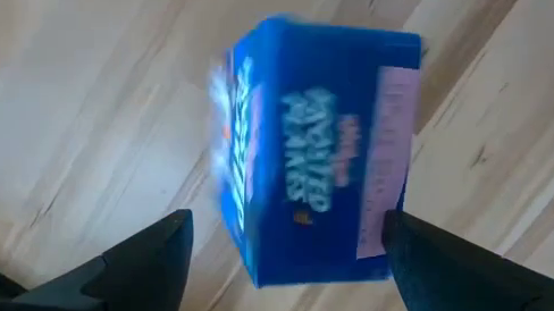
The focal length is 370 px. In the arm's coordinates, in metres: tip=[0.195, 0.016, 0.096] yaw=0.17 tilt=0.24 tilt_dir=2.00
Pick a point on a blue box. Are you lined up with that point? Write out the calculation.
Blue box: pixel (317, 150)
Where the gripper would land: (294, 228)
Error right in the image: about 0.006 m
Error up in the image: about 0.024 m
Image right, in the arm's axes = (cos(yaw), sin(yaw)) = (cos(0.17), sin(0.17)) = (0.986, 0.169)
Image up, in the arm's axes = (-sin(yaw), cos(yaw)) = (-0.169, 0.986)
Move = error right * image right + error up * image up = 0.006 * (0.986, 0.169) + 0.024 * (-0.169, 0.986) = (0.002, 0.025) m
New position = tip + move = (0.195, 0.016) + (0.002, 0.025) = (0.197, 0.041) m
Length of the move = sqrt(0.002^2 + 0.025^2) = 0.025 m
Lined up (within 0.02 m)? 0.025 >= 0.02, so no
